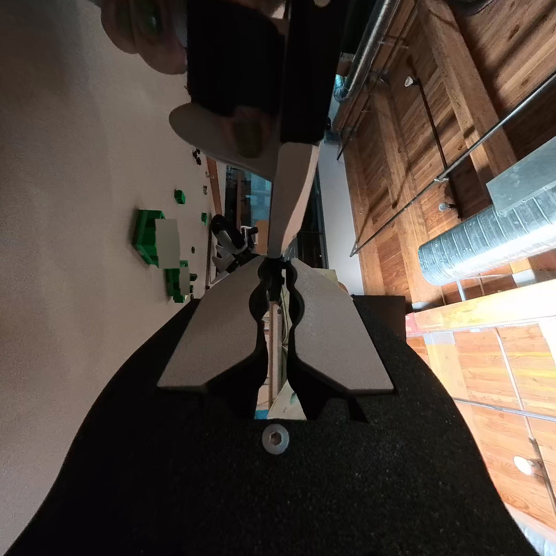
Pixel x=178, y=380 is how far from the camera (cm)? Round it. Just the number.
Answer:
6
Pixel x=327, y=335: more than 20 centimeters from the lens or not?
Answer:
Nope.
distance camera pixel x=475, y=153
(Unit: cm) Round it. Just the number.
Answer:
234
